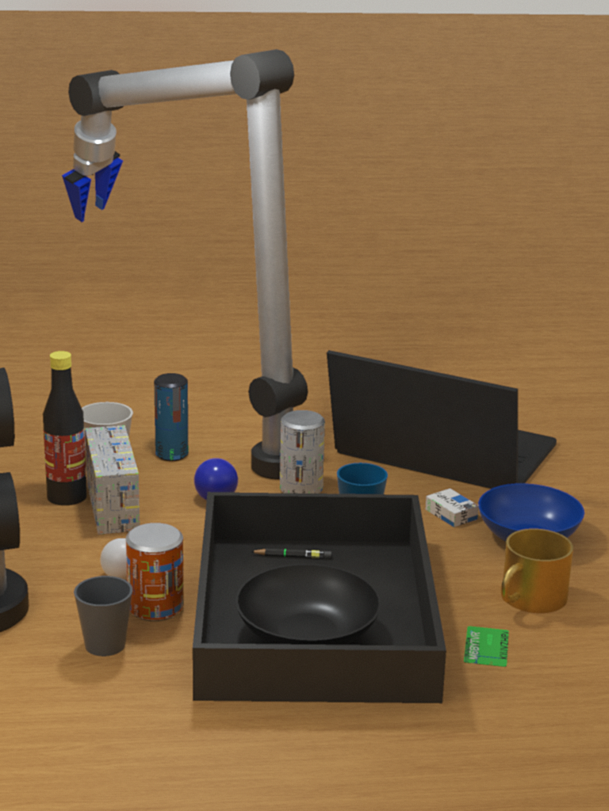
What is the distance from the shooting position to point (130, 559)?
1.942 meters

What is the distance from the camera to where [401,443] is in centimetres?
236.5

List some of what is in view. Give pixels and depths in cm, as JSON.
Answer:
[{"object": "laptop", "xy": [430, 422], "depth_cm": 231.2}, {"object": "can", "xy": [155, 571], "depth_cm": 193.3}]

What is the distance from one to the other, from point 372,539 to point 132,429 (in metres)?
0.532

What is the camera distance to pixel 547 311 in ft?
10.063

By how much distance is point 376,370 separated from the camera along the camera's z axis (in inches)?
90.56

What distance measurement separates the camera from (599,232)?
356.9 centimetres

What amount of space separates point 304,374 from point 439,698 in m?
1.026

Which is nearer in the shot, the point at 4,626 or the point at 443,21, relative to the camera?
the point at 4,626

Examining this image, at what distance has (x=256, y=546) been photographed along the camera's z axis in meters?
2.148

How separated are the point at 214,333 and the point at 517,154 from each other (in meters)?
1.620

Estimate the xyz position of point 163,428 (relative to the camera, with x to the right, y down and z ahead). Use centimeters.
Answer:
(-22.1, 3.7, 237.4)

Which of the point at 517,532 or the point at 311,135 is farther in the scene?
the point at 311,135

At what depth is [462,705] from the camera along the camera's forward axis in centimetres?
181.3

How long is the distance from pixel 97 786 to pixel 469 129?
3.162m

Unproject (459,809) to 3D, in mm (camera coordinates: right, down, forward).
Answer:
(168, 438, 1638)

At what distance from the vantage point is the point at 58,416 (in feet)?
7.212

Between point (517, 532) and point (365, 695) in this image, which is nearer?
point (365, 695)
